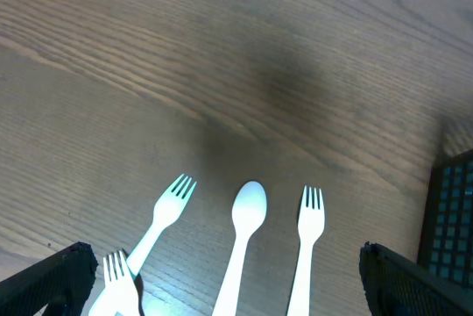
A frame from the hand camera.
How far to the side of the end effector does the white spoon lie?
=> Just about 26 millimetres right.
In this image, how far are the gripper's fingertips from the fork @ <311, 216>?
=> About 208 millimetres.
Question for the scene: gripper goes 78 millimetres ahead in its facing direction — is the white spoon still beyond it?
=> yep
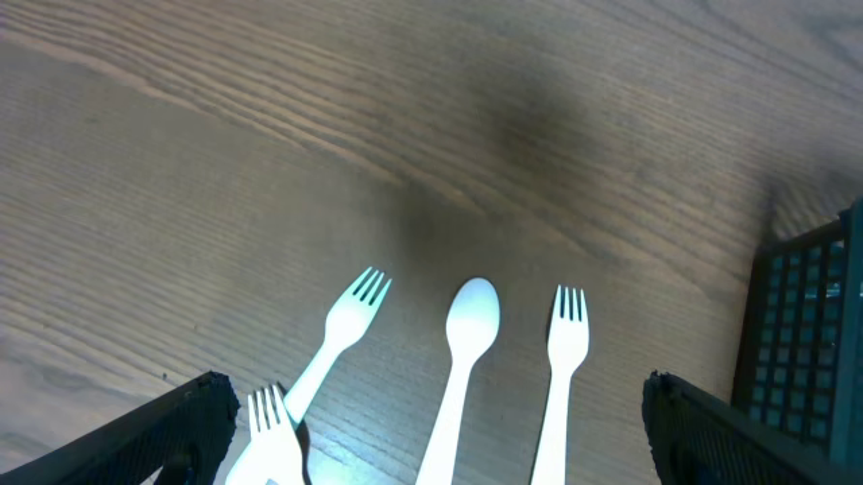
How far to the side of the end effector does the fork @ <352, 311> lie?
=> Just about 52 millimetres left.
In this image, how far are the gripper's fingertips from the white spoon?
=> About 190 millimetres.
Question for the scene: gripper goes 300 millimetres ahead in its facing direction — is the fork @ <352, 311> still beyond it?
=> nope
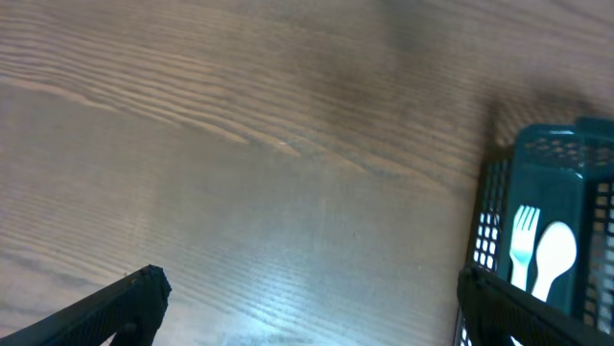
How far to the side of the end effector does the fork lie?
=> Just about 222 millimetres right.
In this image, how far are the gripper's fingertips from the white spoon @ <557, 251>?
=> About 329 millimetres.
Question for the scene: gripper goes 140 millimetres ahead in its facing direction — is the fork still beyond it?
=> yep
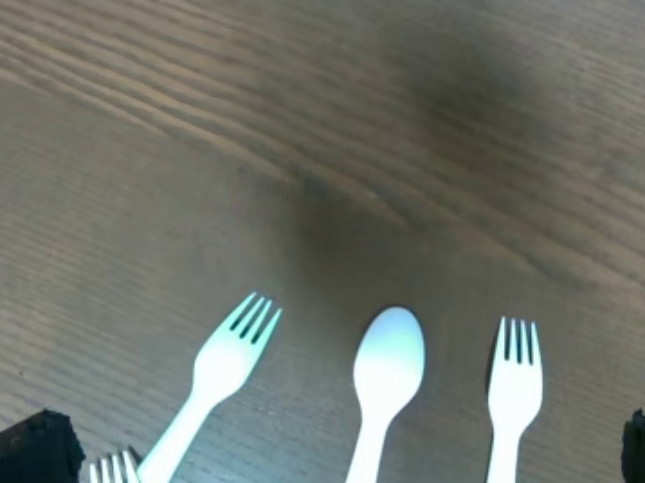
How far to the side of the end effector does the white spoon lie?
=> Just about 22 millimetres right.
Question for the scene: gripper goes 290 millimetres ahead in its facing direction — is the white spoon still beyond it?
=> nope
